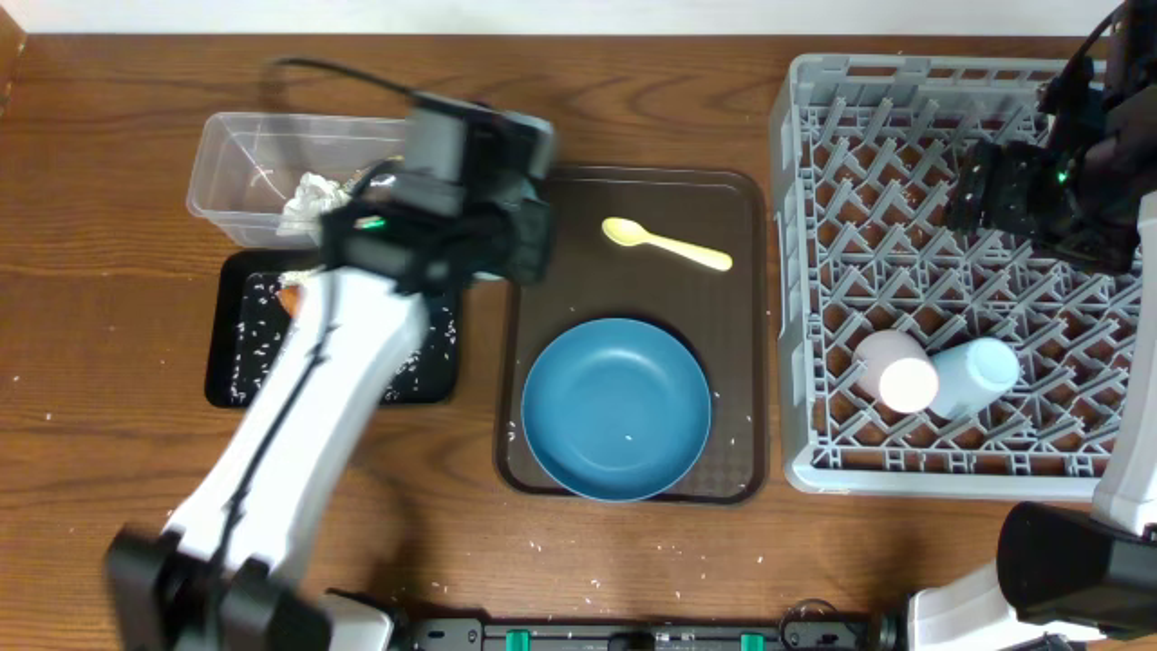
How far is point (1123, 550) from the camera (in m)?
0.40
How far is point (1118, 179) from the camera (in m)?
0.48
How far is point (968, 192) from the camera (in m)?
0.60
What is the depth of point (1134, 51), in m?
0.49
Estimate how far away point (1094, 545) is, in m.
0.41
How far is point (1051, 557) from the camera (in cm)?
44.8
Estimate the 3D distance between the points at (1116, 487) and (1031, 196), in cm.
22.9
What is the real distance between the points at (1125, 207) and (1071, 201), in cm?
4.0
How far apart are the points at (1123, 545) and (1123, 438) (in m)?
0.07
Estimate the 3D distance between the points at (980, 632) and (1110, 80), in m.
0.37
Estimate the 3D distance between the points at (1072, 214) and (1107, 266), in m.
0.08
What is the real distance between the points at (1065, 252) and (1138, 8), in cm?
16.4
